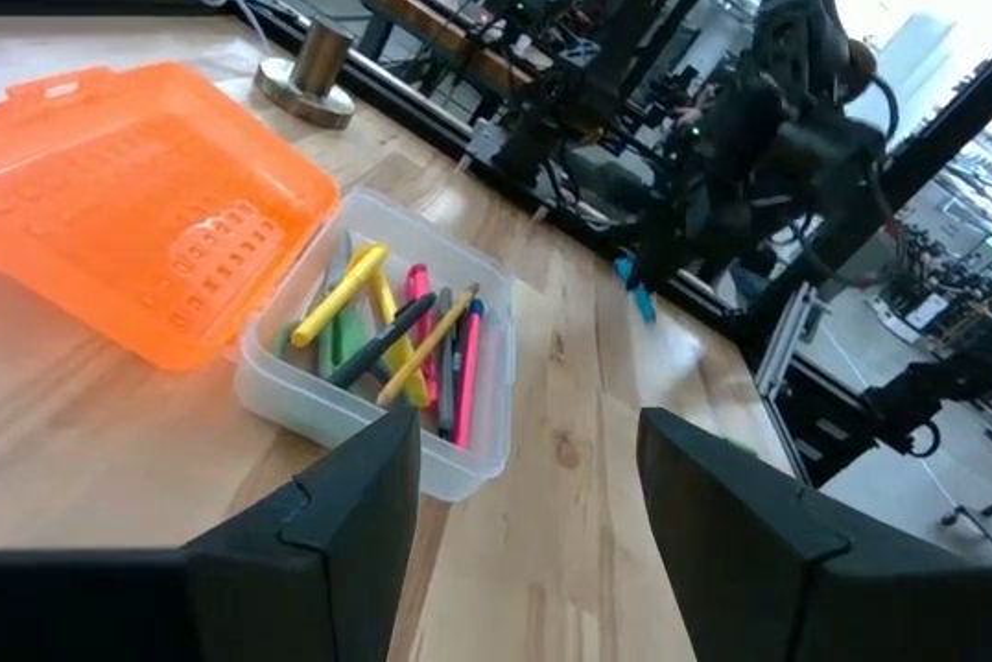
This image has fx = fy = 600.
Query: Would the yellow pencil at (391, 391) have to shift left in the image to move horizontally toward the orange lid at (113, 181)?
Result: Yes.
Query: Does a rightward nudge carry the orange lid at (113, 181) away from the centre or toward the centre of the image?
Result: Toward the centre.
